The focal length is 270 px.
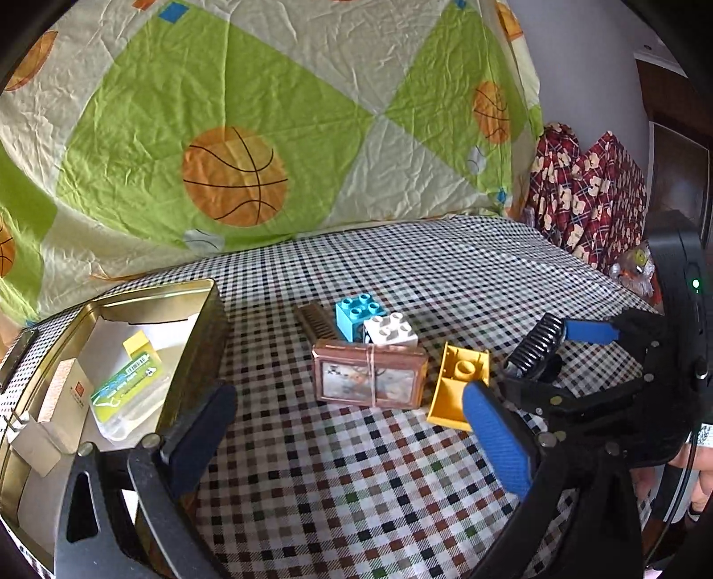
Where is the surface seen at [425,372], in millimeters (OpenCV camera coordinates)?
(48, 42, 162)

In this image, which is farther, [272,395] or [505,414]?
[272,395]

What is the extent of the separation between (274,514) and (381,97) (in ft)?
1.725

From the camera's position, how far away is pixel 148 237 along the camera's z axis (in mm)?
331

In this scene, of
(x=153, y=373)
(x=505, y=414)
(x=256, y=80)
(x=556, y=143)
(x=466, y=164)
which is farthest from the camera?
(x=556, y=143)

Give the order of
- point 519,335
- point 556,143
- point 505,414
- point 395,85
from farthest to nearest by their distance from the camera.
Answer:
point 556,143 > point 395,85 > point 519,335 > point 505,414

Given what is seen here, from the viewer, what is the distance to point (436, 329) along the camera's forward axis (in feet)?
0.822

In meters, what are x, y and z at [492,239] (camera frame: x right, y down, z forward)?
(0.269, -0.122, 0.449)

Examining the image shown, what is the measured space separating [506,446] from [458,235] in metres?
0.448

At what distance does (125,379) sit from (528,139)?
95.3 centimetres

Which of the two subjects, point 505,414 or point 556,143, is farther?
point 556,143

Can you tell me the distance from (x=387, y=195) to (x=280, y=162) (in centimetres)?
20.0

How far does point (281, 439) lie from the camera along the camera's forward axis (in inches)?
6.24

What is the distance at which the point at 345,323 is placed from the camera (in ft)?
0.708

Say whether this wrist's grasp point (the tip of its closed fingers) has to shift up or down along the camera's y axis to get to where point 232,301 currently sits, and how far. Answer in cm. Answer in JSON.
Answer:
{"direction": "up", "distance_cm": 3.9}

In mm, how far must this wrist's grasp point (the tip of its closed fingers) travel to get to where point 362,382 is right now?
43

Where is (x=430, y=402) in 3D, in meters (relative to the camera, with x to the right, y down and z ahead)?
(0.059, 0.070, 0.181)

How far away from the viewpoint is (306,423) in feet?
0.558

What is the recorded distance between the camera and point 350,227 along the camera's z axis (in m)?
0.468

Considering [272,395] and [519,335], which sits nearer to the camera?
[272,395]

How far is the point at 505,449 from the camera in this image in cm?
6.7

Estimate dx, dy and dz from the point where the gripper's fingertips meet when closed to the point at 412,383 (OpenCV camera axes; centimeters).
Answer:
(4.1, 1.5, 3.4)

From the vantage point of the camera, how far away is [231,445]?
0.501 feet

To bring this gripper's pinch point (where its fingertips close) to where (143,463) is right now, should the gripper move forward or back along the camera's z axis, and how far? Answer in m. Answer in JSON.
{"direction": "back", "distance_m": 0.080}

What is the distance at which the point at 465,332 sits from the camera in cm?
24.4

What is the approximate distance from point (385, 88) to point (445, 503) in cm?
52.6

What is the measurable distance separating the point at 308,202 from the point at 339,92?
190 mm
